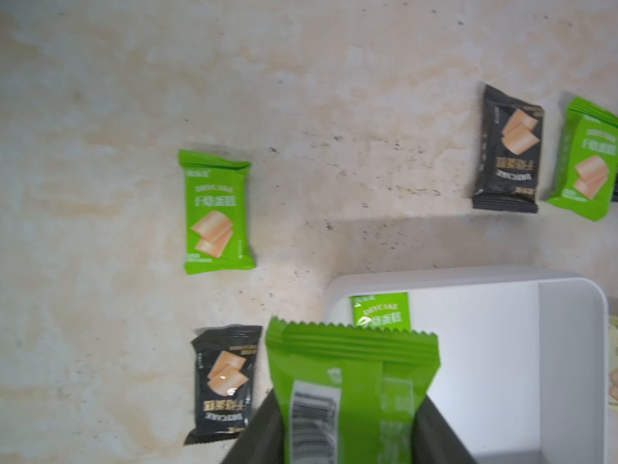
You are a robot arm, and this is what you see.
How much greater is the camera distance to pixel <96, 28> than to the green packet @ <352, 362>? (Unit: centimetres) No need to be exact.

Along the depth axis, pixel <96, 28> lies beyond the green packet @ <352, 362> by 12 centimetres.

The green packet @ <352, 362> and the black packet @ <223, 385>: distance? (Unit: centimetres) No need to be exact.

Straight-line distance, the green packet @ <352, 362> to the black packet @ <223, 385>: 17 centimetres.

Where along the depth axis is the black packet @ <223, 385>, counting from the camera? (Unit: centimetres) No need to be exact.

The distance from the camera to the black packet @ <223, 385> comes out to 20 centimetres.

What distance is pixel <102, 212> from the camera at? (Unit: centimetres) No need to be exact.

Pixel <102, 212> lies at roughly 19 centimetres from the camera.

